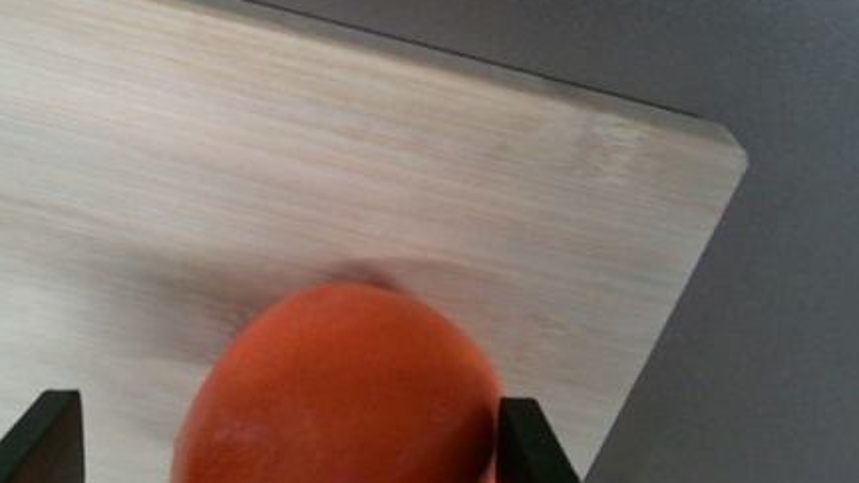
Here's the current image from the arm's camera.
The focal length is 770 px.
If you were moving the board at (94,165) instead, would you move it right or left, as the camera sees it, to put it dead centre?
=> right
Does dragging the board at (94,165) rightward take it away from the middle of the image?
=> no
